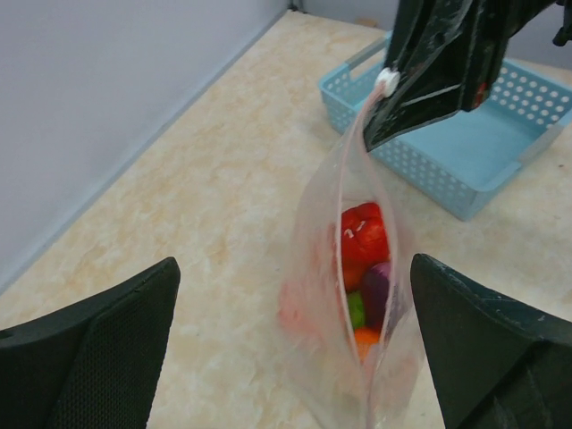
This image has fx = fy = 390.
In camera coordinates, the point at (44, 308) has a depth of 55 cm.
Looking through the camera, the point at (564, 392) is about 6 cm away.
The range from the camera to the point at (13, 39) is 50 cm.
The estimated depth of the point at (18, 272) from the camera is 60 cm.
